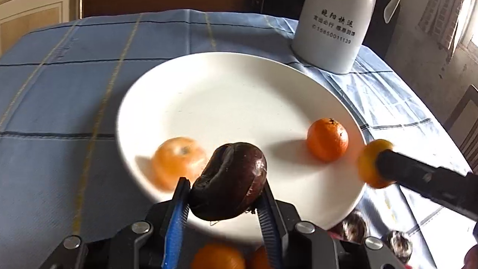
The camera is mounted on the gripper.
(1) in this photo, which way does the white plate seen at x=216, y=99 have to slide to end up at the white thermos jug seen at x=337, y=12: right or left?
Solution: Right
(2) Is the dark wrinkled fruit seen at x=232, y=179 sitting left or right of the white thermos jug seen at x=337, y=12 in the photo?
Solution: Left
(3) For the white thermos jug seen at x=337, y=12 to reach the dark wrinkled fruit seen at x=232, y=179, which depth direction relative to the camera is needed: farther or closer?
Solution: Closer
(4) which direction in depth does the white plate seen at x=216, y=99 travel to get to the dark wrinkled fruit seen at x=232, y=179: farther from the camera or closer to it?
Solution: Closer
